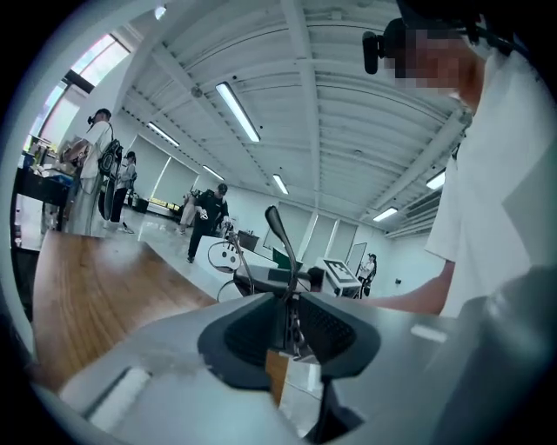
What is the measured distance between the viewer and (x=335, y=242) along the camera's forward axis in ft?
14.051

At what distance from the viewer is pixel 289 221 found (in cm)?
455.4

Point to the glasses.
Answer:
[277, 229]

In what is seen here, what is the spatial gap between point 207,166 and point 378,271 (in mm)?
6995

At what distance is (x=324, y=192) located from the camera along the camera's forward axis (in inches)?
150.63

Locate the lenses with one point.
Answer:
(232, 259)

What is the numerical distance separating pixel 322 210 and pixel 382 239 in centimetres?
236.6

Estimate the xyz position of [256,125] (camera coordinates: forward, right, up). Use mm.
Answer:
(2142, -509, 1915)

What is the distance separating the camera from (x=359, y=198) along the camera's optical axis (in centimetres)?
340.5

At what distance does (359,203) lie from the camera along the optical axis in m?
3.644

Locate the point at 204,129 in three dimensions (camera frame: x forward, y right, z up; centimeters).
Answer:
(257.3, -194.4, 238.4)

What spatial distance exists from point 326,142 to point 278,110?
0.987m

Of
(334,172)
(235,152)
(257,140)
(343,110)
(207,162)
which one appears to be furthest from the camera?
(207,162)

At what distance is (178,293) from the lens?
0.400m

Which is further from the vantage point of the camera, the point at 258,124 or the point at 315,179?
the point at 315,179

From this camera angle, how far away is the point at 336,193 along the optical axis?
3.651 meters

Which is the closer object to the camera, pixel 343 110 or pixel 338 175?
pixel 343 110

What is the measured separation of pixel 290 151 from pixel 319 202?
85.39 inches

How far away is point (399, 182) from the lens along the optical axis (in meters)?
1.950
